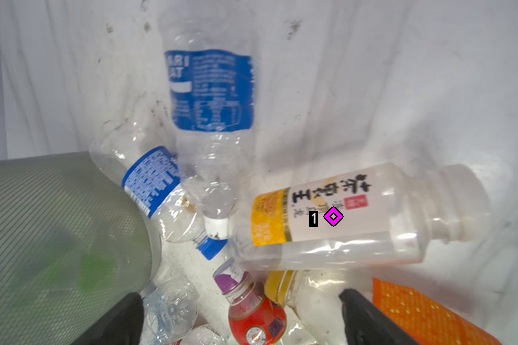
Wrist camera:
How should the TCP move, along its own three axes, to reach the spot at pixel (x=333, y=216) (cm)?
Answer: 6.0 centimetres right, 0.9 centimetres up and 4.7 centimetres forward
